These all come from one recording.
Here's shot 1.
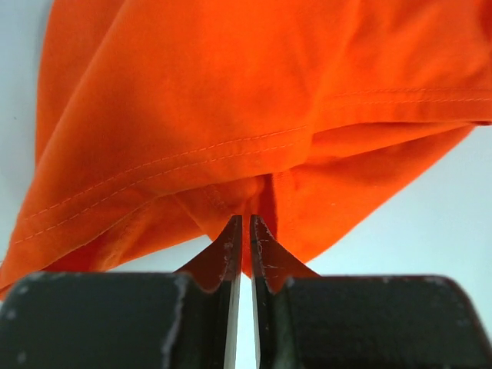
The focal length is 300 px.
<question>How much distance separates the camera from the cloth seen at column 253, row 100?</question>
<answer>about 0.119 m</answer>
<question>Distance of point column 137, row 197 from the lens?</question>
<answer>about 0.113 m</answer>
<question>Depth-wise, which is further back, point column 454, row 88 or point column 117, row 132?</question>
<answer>point column 454, row 88</answer>
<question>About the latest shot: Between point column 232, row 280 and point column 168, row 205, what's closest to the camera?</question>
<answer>point column 232, row 280</answer>
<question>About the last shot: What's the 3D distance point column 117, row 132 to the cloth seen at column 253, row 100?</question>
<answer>about 0.053 m</answer>
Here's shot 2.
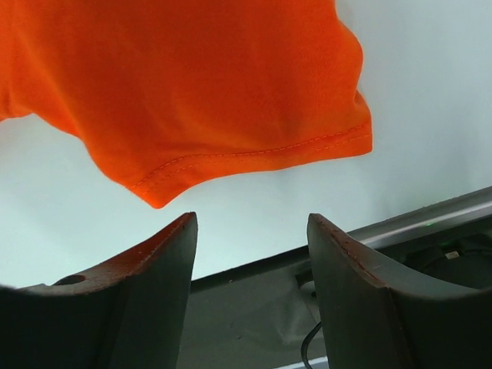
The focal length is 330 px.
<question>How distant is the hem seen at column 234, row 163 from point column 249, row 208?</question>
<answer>about 0.039 m</answer>
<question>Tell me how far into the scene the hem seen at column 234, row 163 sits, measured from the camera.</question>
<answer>about 0.172 m</answer>
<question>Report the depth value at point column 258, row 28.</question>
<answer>about 0.127 m</answer>
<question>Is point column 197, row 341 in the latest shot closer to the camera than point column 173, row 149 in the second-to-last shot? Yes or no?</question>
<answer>no</answer>
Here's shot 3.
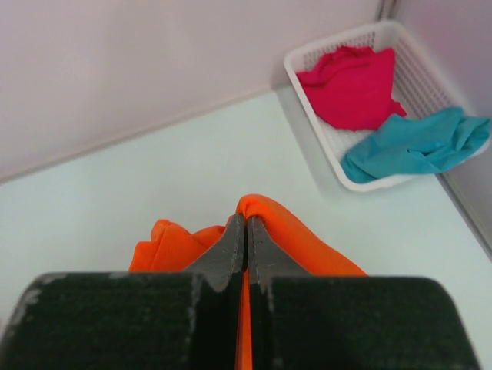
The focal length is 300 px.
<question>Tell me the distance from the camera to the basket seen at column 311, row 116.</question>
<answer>about 0.561 m</answer>
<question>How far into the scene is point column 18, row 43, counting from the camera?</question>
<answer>about 0.492 m</answer>
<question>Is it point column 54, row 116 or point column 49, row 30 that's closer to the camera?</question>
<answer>point column 49, row 30</answer>
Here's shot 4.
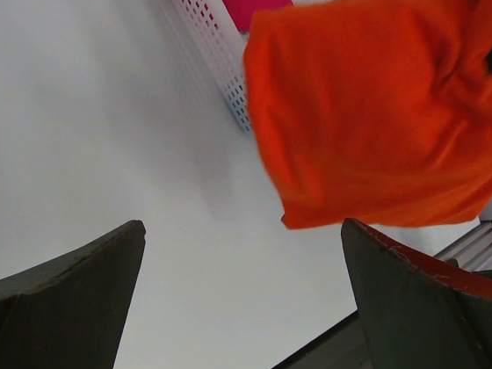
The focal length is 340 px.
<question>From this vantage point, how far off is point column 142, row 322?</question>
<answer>about 0.328 m</answer>
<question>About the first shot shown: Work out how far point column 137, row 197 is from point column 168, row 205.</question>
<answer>about 0.030 m</answer>
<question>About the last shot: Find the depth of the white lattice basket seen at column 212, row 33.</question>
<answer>about 0.348 m</answer>
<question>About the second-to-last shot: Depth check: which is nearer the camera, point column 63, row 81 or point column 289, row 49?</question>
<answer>point column 63, row 81</answer>
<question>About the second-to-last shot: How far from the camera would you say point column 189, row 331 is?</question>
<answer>about 0.033 m</answer>
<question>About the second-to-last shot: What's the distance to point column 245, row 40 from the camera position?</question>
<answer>about 0.609 m</answer>
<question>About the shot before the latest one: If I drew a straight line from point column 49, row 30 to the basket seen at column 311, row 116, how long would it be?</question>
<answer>about 0.467 m</answer>
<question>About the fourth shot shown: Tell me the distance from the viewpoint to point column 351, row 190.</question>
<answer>about 0.211 m</answer>
